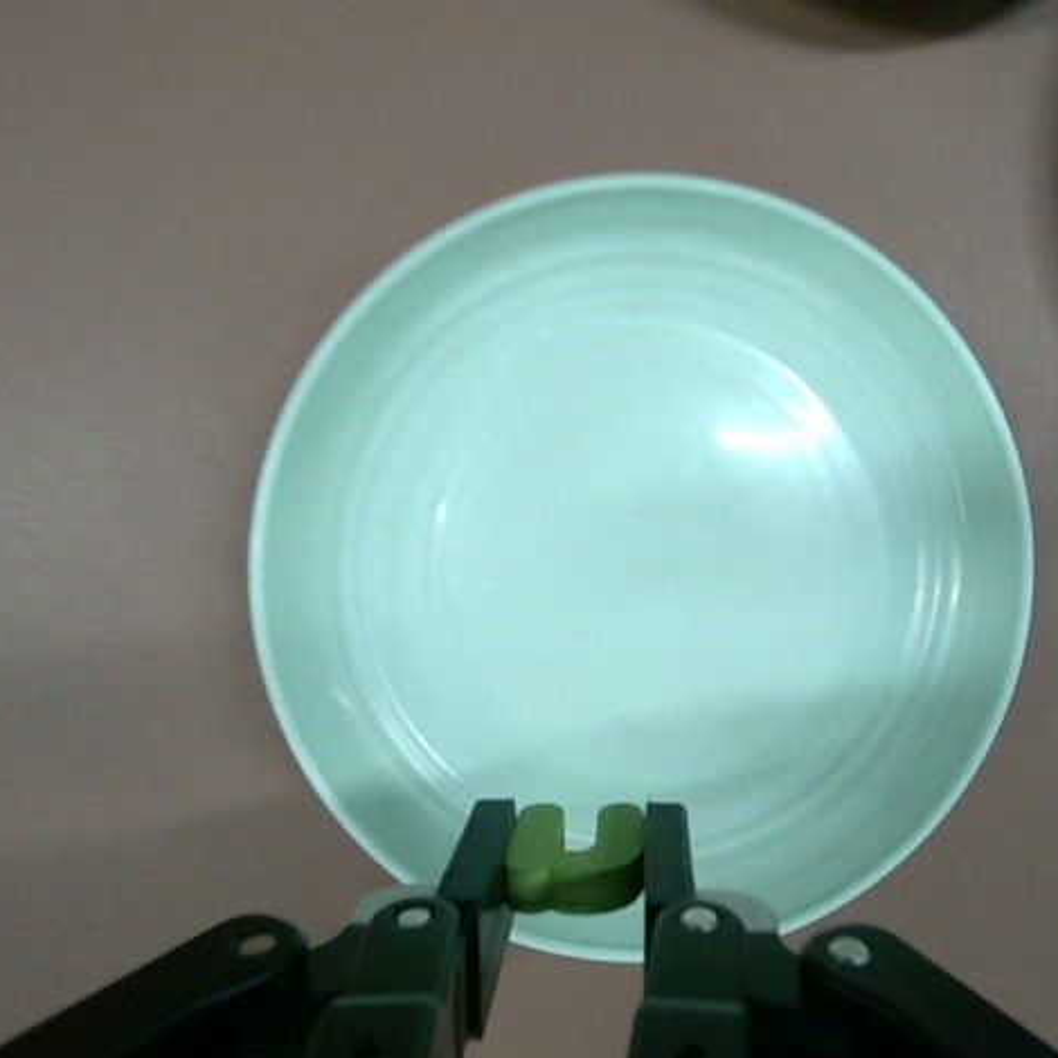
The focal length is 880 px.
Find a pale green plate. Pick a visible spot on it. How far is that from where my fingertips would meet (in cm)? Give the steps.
Where the fingertips would meet: pixel (578, 880), depth ≈ 16.4 cm
Pale green plate: pixel (642, 494), depth ≈ 23.9 cm
Forward = object depth - fingertip depth = 23.9 - 16.4 = 7.5 cm
Right of the fingertips ≈ 1.3 cm
Down from the fingertips ≈ -7.8 cm
Distance = sqrt(forward^2 + right^2 + down^2) = sqrt(7.5^2 + 1.3^2 + (-7.8)^2) = 10.9 cm
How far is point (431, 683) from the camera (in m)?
0.23
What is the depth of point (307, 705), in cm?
21.4
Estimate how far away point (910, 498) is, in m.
0.24
